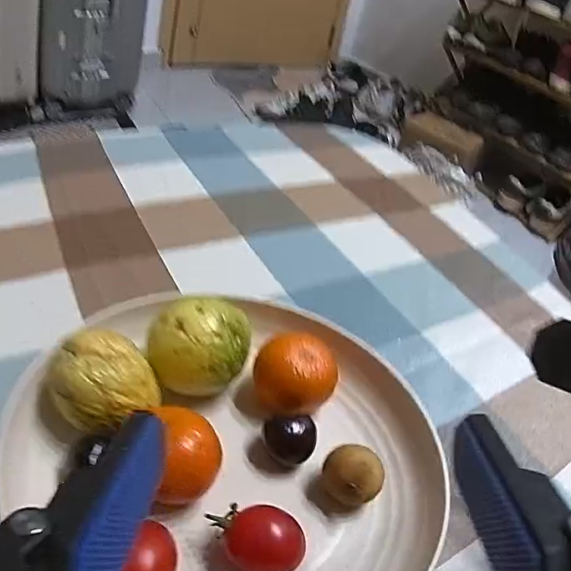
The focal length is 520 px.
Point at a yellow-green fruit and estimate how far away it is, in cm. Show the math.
Position in the image: (198, 345)
Edges: (145, 341), (250, 352)
Size in the image = sqrt((250 - 145)^2 + (352 - 341)^2) = 106 px
Real size ≈ 5.0 cm
Distance from the camera = focal length * real size / size in the image = 520 * 5.0 / 106 = 24.5 cm
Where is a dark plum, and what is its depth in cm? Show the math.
Position in the image: (291, 437)
Edges: (265, 444), (317, 436)
Size in the image = sqrt((317 - 265)^2 + (444 - 436)^2) = 53 px
Real size ≈ 2.4 cm
Distance from the camera = focal length * real size / size in the image = 520 * 2.4 / 53 = 23.5 cm
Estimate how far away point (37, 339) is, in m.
0.261
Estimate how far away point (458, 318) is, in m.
0.358
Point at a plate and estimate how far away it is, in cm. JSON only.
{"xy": [407, 564], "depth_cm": 19.0}
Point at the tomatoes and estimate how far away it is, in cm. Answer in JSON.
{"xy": [267, 540], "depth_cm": 17.5}
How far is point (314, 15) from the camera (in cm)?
235.1
